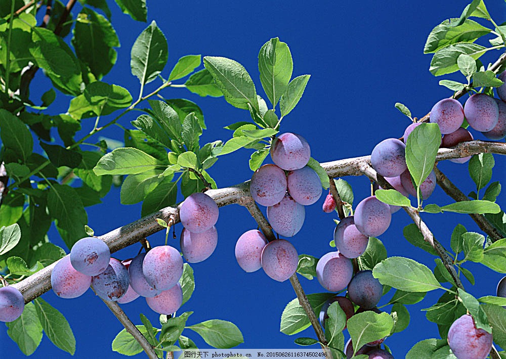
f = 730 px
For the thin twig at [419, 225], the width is 0.7 cm.
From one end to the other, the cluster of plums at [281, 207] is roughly 12.6 cm.
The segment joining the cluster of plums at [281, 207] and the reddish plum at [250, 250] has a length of 5.5 cm.
